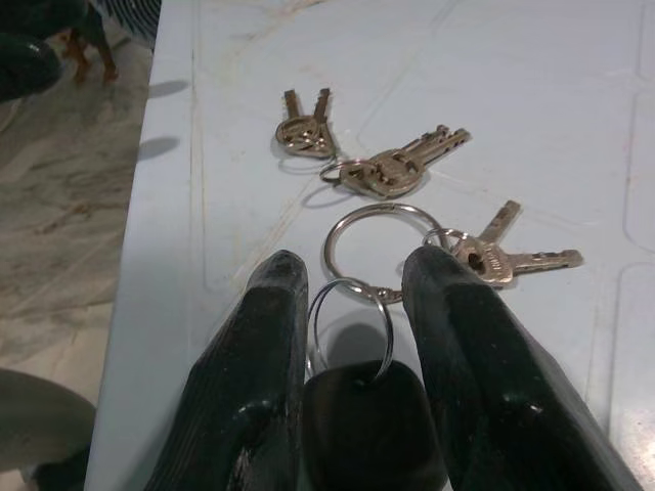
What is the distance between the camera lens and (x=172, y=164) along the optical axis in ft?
0.66

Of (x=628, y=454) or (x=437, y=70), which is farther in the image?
(x=437, y=70)

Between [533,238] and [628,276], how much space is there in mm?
30

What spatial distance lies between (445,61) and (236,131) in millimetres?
131

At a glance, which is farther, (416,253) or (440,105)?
(440,105)

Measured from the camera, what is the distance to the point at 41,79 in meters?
0.16

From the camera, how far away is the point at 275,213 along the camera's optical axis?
0.17 m

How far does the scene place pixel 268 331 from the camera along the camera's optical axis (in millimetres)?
68

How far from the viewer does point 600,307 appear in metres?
0.13

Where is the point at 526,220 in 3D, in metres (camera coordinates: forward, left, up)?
(0.155, -0.075, 0.007)

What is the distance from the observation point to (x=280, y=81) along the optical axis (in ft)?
0.80

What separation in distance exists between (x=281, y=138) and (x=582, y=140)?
13.6cm

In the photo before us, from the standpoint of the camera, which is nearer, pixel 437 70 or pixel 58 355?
pixel 437 70

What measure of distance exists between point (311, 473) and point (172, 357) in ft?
0.20

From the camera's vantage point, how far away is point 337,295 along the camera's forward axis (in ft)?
0.46

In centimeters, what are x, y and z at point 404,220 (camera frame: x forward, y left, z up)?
(16.0, -3.0, 0.7)

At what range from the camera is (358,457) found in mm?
91
